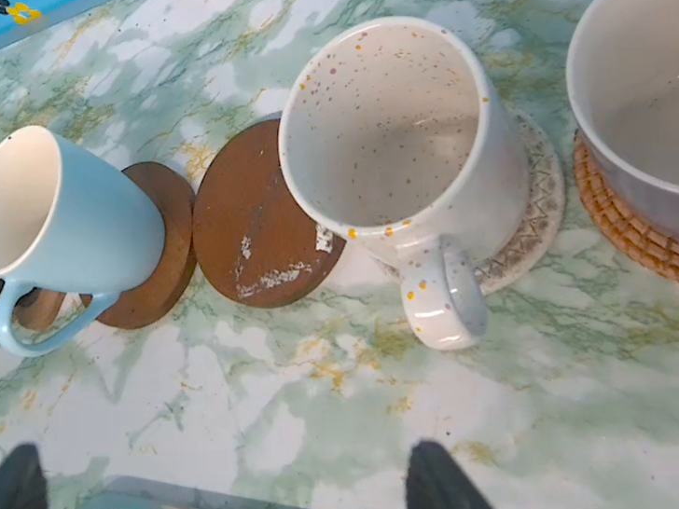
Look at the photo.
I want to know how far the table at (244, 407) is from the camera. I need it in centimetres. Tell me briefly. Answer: I'd estimate 37.2 cm.
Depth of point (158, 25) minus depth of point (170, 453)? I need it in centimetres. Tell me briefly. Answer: by 9.4 cm
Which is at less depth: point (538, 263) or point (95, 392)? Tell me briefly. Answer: Point (538, 263) is nearer the lens.
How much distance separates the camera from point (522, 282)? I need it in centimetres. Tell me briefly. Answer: 32.3 cm.
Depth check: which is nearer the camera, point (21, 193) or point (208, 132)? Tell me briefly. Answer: The closer one is point (21, 193).
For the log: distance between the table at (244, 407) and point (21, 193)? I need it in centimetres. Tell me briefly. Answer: It's about 18.4 cm.
